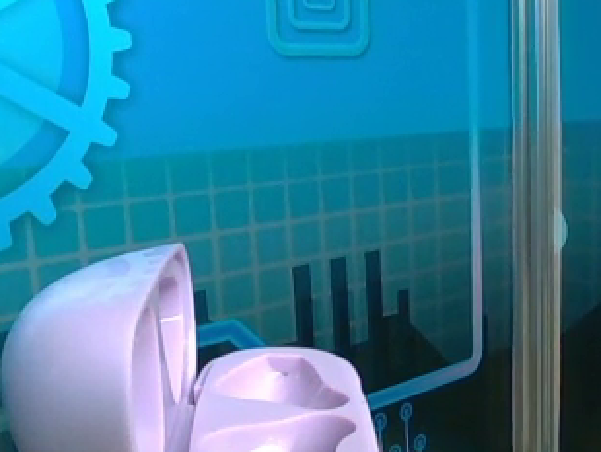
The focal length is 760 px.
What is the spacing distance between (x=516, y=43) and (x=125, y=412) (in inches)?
32.02

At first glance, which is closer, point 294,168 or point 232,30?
point 232,30

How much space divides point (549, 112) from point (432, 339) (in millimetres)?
271

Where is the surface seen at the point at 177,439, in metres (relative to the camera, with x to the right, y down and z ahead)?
(-0.012, 0.022, 0.076)

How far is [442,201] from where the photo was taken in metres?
0.78

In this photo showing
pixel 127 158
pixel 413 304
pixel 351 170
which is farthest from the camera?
pixel 413 304

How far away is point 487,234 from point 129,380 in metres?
0.79

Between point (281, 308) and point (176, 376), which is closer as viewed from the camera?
point (176, 376)

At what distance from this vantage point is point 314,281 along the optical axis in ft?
2.23

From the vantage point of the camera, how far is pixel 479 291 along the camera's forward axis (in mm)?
823

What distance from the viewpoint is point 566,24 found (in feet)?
2.63

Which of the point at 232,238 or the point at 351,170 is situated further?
the point at 351,170

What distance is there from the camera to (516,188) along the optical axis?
2.741 feet

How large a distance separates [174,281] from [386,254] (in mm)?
650

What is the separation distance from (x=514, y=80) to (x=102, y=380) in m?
0.81

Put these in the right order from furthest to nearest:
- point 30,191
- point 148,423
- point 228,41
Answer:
1. point 228,41
2. point 30,191
3. point 148,423

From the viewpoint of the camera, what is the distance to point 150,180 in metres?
0.58

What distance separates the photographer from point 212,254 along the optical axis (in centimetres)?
61.4

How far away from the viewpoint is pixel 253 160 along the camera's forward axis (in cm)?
63.1

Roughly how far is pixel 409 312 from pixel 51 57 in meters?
0.42

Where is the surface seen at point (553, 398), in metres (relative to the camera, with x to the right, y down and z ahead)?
(0.284, 0.193, 0.859)

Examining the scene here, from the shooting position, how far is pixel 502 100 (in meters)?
0.82

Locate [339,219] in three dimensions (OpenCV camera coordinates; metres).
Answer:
(0.035, -0.006, 0.693)
